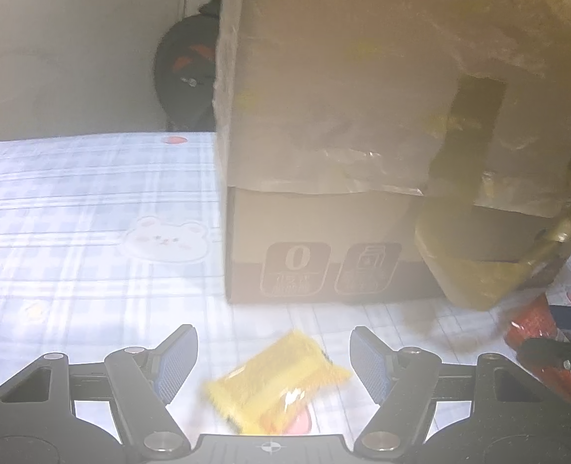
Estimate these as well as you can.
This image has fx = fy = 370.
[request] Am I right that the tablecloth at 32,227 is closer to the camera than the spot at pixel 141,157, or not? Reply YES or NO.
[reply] YES
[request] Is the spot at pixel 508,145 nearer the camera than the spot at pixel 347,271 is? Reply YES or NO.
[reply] YES
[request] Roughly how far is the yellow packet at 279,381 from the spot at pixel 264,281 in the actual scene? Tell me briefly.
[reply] Best guess: 2.3 inches.
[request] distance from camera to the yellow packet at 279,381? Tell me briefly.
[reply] The yellow packet at 279,381 sits about 6.9 inches away.
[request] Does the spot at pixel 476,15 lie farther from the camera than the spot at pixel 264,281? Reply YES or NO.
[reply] NO
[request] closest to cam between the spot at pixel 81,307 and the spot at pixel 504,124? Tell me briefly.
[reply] The spot at pixel 504,124, I think.
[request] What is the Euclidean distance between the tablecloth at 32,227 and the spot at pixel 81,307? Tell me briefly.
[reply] It's about 4.0 inches.
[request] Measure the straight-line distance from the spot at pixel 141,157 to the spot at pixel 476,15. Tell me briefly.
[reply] Straight line: 12.6 inches.
